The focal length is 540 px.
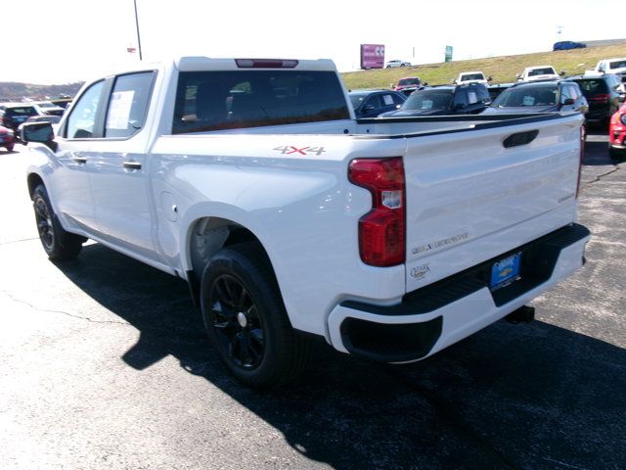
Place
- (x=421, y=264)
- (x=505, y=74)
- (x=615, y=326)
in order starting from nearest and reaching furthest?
(x=421, y=264) → (x=615, y=326) → (x=505, y=74)

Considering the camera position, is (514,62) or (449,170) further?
(514,62)

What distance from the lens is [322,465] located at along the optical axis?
269 centimetres

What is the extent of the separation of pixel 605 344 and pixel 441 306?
1965mm

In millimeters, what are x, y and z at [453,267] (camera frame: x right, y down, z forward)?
(702, 164, 2699)

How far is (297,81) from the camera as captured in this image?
4.52 meters

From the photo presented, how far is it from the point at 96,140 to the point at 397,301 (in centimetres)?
324

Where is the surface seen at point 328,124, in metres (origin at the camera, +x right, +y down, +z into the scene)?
(0.13, -0.93, 4.58)

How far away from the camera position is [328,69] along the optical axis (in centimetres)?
476

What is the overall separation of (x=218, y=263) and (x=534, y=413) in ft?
6.58

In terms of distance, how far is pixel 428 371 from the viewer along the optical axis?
3.56m

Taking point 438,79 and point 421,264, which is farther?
point 438,79

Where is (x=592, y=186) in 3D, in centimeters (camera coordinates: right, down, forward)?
(473, -82, 914)

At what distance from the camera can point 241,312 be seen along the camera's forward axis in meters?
3.31

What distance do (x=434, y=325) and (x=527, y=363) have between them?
1.43 metres

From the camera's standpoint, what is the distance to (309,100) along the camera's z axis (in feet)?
15.0

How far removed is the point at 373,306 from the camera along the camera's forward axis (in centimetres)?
247

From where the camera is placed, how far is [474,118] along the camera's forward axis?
3.84 metres

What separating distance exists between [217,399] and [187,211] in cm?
119

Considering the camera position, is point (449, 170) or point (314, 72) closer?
point (449, 170)

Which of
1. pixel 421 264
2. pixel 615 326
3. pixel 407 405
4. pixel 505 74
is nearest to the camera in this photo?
pixel 421 264

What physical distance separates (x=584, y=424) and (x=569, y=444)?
223mm

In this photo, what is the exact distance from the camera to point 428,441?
2.82m
